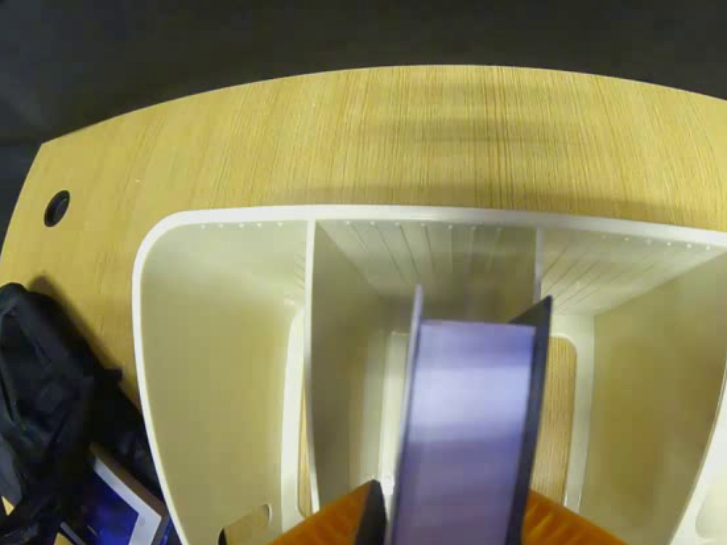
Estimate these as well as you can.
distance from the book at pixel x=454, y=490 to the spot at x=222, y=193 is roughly 37.5 cm
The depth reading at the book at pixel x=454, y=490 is 9.1 cm.
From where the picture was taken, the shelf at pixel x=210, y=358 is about 22.9 cm away.
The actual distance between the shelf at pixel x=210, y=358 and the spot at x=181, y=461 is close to 6.9 cm.
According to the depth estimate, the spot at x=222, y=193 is 39.4 cm from the camera.
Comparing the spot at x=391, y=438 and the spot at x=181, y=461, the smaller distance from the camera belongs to the spot at x=181, y=461.
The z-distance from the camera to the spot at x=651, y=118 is 31.7 cm.
